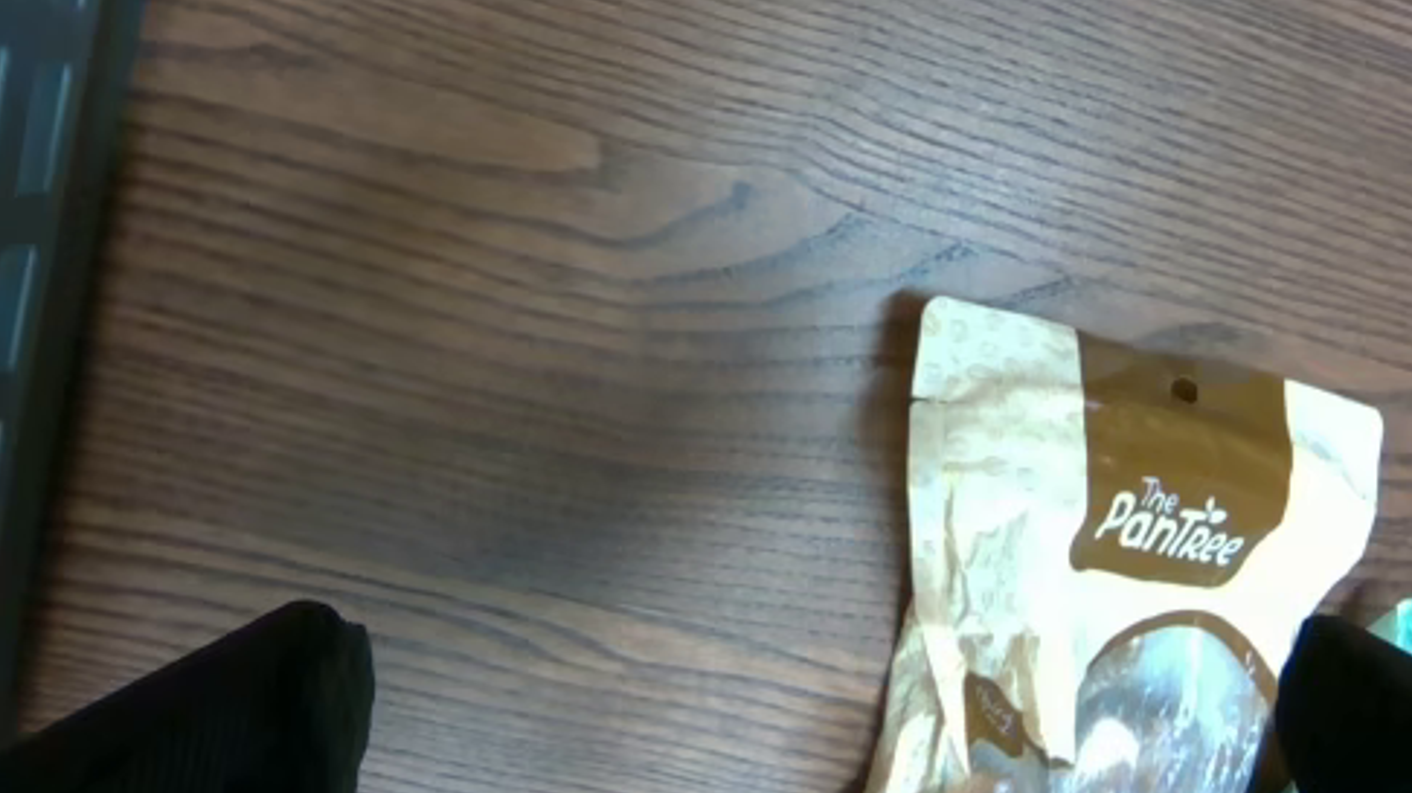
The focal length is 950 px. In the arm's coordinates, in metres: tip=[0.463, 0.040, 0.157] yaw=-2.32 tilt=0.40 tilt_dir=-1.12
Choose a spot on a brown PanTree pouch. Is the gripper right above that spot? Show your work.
Brown PanTree pouch: at (1146, 483)
Where the gripper would land: (714, 399)
Gap right in the image ≈ 0.106 m
Gap up in the image ≈ -0.017 m
Image right, in the arm's axes = (cos(yaw), sin(yaw)) = (cos(-2.32), sin(-2.32)) = (-0.681, -0.732)
Image up, in the arm's axes = (-sin(yaw), cos(yaw)) = (0.732, -0.681)
Move = gap right · image right + gap up · image up = 0.106 · (-0.681, -0.732) + (-0.017) · (0.732, -0.681) = (-0.085, -0.066) m
Goal = tip + move = (0.463, 0.040) + (-0.085, -0.066) = (0.378, -0.026) m
Length of the move = √((-0.085)² + (-0.066)²) = 0.108 m
Lined up (within 0.02 m)? 0.108 ≥ 0.02, so no
